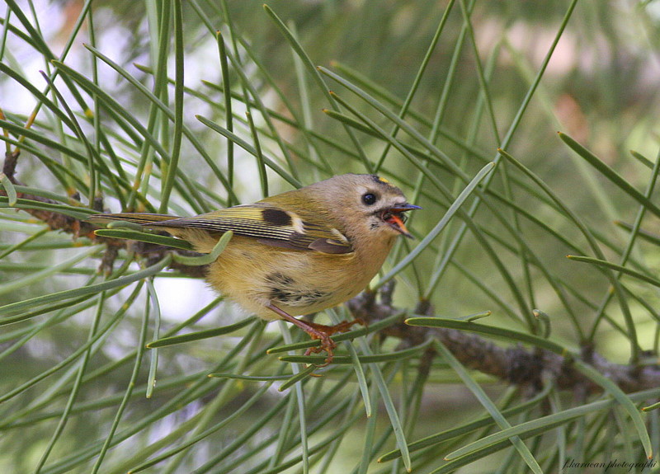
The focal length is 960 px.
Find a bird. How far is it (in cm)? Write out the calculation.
Pixel: (296, 247)
Endpoints: (93, 222), (410, 235)
Span in pixels = sqrt((410 - 93)**2 + (235 - 222)**2) = 317 px
Real span ~ 8.5 cm
Distance = focal length * real span / span in pixels = 960 * 8.5 / 317 = 25.7 cm
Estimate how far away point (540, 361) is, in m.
0.261
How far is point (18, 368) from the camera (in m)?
0.318
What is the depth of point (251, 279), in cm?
25.3
